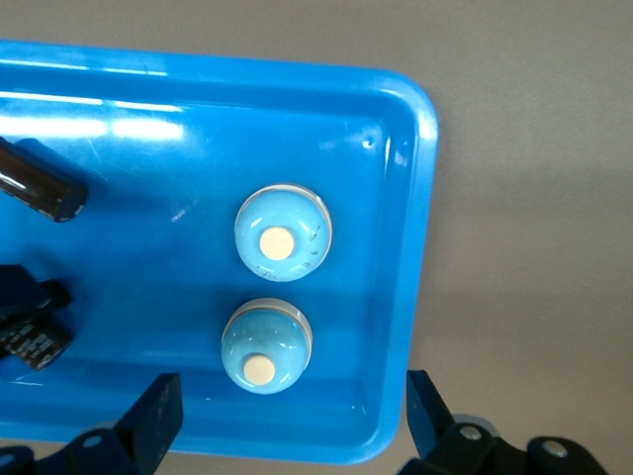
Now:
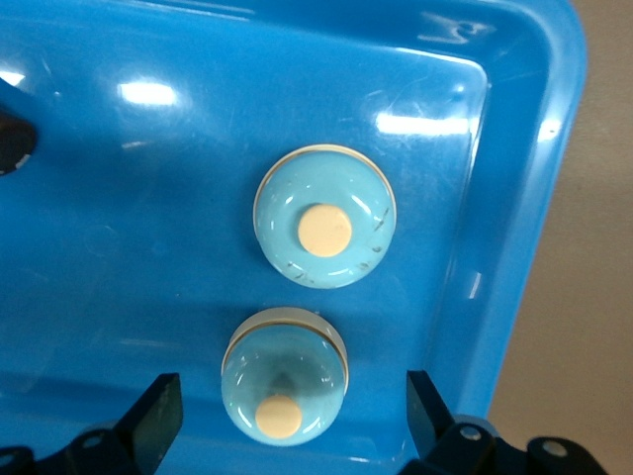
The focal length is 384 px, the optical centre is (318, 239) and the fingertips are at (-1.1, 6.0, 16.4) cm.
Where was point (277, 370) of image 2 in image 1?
[257, 339]
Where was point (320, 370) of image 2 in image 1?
[286, 337]
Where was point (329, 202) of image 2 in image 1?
[278, 224]
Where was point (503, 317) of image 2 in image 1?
[408, 292]
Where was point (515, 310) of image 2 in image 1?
[416, 287]
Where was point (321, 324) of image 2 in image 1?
[288, 307]
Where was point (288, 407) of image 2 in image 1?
[265, 362]
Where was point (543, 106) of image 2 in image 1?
[415, 151]
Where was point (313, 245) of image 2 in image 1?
[270, 253]
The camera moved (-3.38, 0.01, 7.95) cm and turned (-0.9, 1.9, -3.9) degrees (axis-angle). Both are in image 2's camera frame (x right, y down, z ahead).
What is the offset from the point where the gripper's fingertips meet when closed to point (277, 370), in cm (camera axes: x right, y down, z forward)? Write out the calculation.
Same point in image 1: (257, 339)
Lens distortion: small
Without the rotation = (257, 339) rotated by (0.9, -1.9, 3.9) degrees = (238, 328)
Parallax in y = 328 − 370 = -42 px
Pixels from centre = 328 − 239 = 89 px
Depth = (focal length × move down − pixels from centre × move ahead) ÷ parallax = (384 × 0.01 − 89 × 7.95) ÷ (-42) = (3.84 − 707.55) ÷ (-42) = -703.71 ÷ (-42) = 16.8 cm
Right of the camera = (x − centre x) × depth ÷ focal length = (277 − 318) × 16.8 ÷ 384 = -1.8 cm
Down from the camera = (y − centre y) × depth ÷ focal length = (370 − 239) × 16.8 ÷ 384 = 5.7 cm
From the fingertips = (right, down, depth) − fingertips = (-1.8, 5.7, 16.8) − (-1.1, 6.0, 16.4) = (-0.7, -0.3, 0.4) cm
Between the fingers? yes
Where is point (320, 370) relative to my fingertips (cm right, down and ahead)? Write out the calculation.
Same point in image 1: (286, 337)
Lens distortion: small
Without the rotation = (286, 337) rotated by (0.9, -1.9, 3.9) degrees = (267, 328)
Parallax in x = 267 − 320 = -53 px
Pixels from centre = 267 − 318 = -51 px
Depth = (focal length × move right − pixels from centre × move ahead) ÷ parallax = (384 × (-3.38) − (-51) × 7.95) ÷ (-53) = (-1297.92 − (-405.45)) ÷ (-53) = -892.47 ÷ (-53) = 16.8 cm
Right of the camera = (x − centre x) × depth ÷ focal length = (320 − 318) × 16.8 ÷ 384 = 0.1 cm
Down from the camera = (y − centre y) × depth ÷ focal length = (370 − 239) × 16.8 ÷ 384 = 5.7 cm
From the fingertips = (right, down, depth) − fingertips = (0.1, 5.7, 16.8) − (-1.1, 6.0, 16.4) = (1.2, -0.3, 0.4) cm
Between the fingers? maybe
